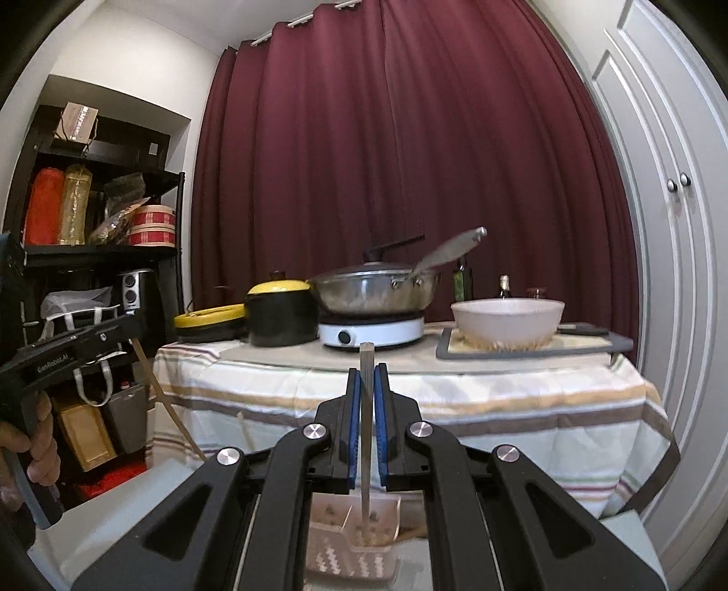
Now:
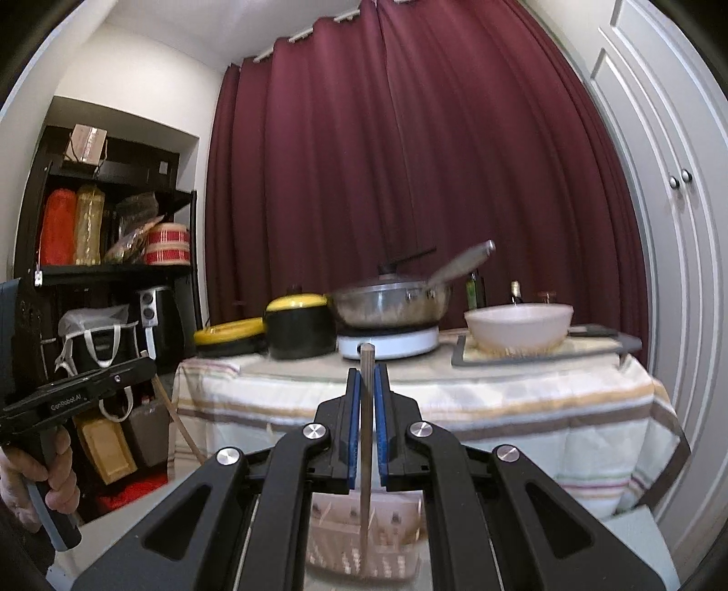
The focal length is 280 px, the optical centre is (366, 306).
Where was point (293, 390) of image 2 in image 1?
[271, 378]
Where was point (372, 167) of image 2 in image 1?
[364, 155]
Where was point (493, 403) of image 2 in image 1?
[479, 399]
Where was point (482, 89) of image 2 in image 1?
[480, 83]
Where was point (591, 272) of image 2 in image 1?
[582, 271]
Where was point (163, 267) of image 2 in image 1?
[147, 249]
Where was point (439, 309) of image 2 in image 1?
[424, 298]
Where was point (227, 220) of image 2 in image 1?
[214, 204]
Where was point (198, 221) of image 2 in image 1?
[184, 204]
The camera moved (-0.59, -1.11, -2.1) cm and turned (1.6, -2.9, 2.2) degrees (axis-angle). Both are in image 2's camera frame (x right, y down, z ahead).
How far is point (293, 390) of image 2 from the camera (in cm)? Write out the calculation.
Same point in image 1: (271, 378)
Lens distortion: small
Corrected for the turn = (271, 378) rotated by (-1.6, 2.9, -2.2) degrees = (289, 389)
Shift in x = 289 - 293 = -4 px, too small to triangulate
Depth ≈ 56.9 cm
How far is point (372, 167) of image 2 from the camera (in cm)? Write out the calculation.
Same point in image 1: (364, 155)
Lens distortion: too large to triangulate
Depth ≈ 98.2 cm
